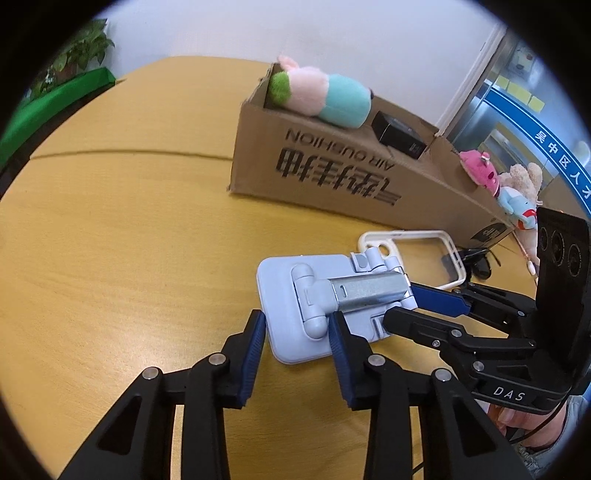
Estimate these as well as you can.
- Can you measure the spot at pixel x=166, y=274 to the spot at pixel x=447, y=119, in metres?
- around 1.319 m
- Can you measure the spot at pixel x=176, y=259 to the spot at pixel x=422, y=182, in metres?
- around 0.230 m
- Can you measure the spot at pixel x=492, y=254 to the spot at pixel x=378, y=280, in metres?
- around 0.413 m
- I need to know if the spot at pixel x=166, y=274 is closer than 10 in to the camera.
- yes
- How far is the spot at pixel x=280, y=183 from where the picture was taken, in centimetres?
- around 20.0 cm
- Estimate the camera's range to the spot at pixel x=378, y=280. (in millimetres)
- around 144 mm
